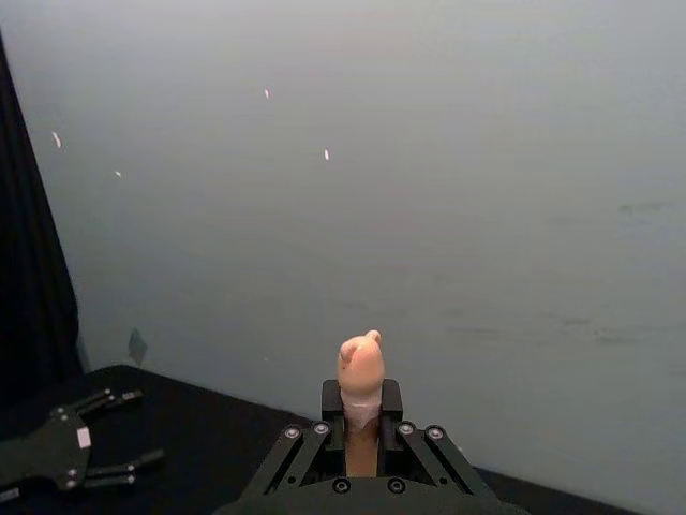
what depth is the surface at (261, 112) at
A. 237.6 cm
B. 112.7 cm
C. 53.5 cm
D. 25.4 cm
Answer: C
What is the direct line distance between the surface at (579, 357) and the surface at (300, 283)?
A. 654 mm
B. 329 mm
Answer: B
